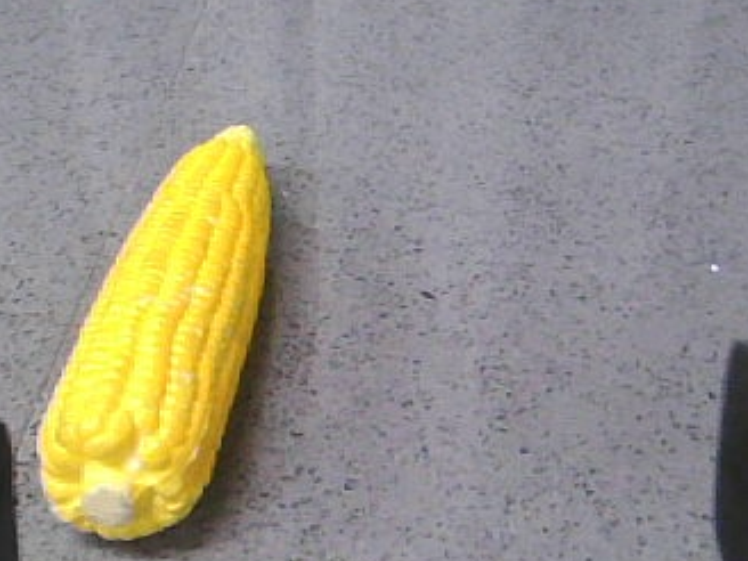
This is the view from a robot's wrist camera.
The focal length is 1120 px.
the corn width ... 5 centimeters
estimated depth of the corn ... 29 centimeters
